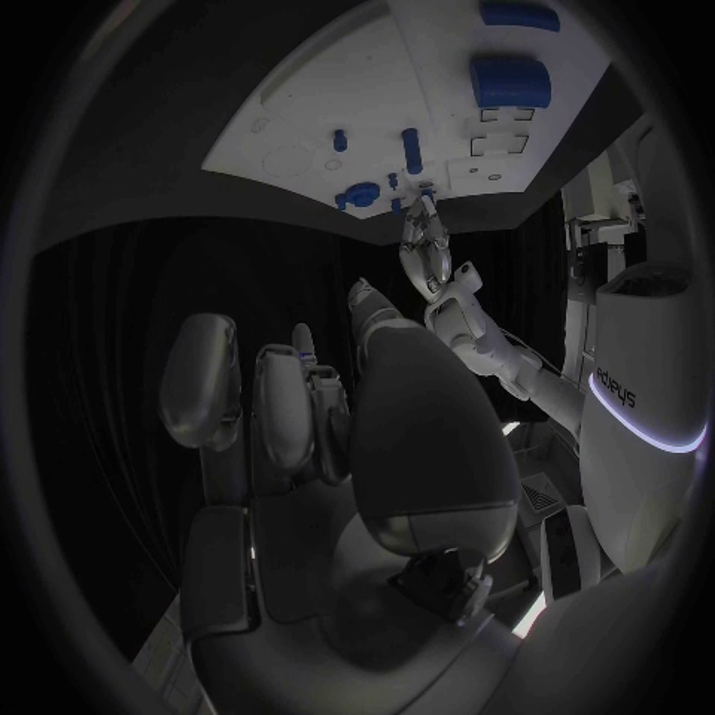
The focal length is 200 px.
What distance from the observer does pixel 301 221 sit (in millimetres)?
420

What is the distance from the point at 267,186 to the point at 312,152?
0.098m

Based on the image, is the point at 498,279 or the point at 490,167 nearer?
the point at 490,167

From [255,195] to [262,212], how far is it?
6.6cm

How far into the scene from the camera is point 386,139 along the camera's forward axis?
6.52 inches

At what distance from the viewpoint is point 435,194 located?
328mm

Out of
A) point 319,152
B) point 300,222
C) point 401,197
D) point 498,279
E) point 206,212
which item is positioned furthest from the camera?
point 498,279

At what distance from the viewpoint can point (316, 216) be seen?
0.413 m

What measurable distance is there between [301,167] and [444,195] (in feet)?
0.963

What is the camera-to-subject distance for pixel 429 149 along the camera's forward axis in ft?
0.649

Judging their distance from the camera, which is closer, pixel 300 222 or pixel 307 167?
pixel 307 167

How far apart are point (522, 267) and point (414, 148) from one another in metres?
1.428

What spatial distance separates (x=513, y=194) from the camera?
0.293 metres

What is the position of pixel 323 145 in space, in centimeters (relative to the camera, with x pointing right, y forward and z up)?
(-3.1, 16.7, 18.1)

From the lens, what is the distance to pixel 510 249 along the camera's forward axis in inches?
40.90

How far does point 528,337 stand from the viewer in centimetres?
108.3

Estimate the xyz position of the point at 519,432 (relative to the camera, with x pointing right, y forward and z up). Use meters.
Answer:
(2.123, 1.953, -0.786)

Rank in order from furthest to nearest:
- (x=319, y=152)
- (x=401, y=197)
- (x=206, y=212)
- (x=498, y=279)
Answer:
1. (x=498, y=279)
2. (x=401, y=197)
3. (x=206, y=212)
4. (x=319, y=152)

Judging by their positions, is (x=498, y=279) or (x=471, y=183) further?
(x=498, y=279)

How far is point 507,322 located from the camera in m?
1.149

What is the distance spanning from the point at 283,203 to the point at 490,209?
19.93 inches

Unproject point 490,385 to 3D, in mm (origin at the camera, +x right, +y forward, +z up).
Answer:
(979, 1212, -166)

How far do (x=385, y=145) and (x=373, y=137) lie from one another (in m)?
0.019
